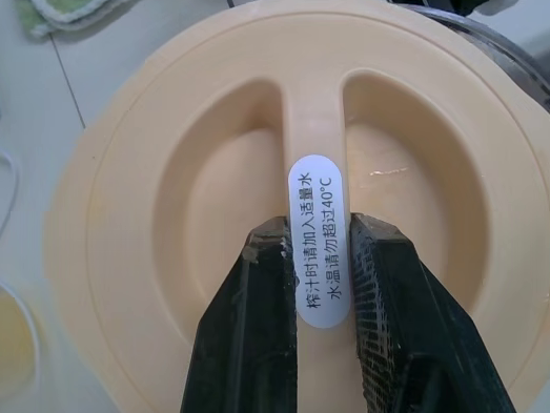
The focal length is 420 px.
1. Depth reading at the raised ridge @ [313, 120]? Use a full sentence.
From where the picture was taken, the raised ridge @ [313, 120] is about 105 millimeters away.
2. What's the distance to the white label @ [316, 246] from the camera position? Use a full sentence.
From the lens, the white label @ [316, 246] is about 99 millimeters away.
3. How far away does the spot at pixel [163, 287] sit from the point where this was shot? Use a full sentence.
The depth of the spot at pixel [163, 287] is 106 millimeters.
